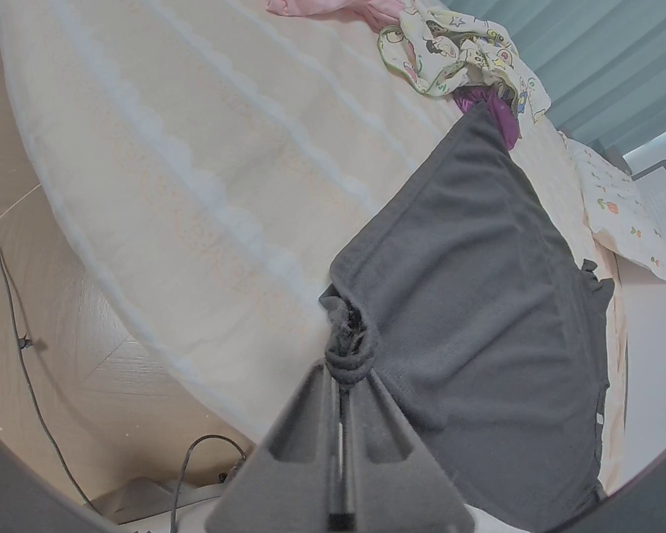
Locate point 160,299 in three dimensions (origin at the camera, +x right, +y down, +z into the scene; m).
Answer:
(-0.083, 0.018, 0.111)

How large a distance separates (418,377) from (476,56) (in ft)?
1.253

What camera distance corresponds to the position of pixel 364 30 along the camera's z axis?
9.88 inches

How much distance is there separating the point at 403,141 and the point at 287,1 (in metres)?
0.204

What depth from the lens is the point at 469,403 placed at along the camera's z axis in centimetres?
16.6

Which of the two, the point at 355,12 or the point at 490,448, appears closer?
the point at 490,448

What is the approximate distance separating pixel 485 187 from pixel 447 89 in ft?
0.460

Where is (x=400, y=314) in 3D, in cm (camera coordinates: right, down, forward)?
(4.3, 3.1, 16.2)

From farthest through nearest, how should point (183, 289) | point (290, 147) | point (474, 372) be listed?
1. point (474, 372)
2. point (290, 147)
3. point (183, 289)

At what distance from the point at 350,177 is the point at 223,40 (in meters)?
0.160

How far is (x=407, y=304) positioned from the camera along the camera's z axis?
16.6 centimetres

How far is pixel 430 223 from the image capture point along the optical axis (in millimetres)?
193

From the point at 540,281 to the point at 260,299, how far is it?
32.7 centimetres

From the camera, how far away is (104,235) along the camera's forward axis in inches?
4.08

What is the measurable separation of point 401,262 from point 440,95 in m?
0.256

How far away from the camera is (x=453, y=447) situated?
0.153m

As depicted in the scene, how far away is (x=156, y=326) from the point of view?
112 mm

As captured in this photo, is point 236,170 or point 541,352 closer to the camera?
point 236,170

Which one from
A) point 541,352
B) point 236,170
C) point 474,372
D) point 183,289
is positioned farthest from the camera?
point 541,352

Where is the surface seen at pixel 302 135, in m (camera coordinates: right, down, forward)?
(-0.022, -0.091, 0.163)

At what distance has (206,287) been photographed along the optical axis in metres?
0.118

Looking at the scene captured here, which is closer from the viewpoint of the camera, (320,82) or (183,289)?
(183,289)

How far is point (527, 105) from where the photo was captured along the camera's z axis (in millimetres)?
275
